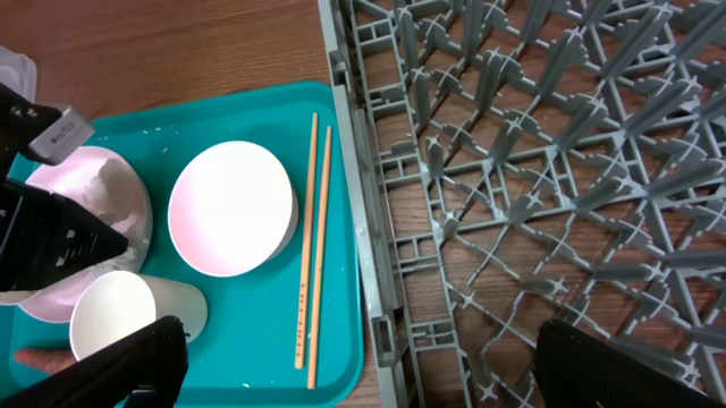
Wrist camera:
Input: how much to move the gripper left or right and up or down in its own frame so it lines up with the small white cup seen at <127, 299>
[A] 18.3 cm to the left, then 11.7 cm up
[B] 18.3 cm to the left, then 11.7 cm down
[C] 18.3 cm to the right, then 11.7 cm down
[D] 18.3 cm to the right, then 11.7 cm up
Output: [B] 18.3 cm to the left, then 11.7 cm down
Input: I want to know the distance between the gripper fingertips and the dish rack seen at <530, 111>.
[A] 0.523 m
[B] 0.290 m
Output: [B] 0.290 m
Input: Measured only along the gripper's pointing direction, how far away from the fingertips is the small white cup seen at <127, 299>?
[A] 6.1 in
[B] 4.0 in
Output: [A] 6.1 in
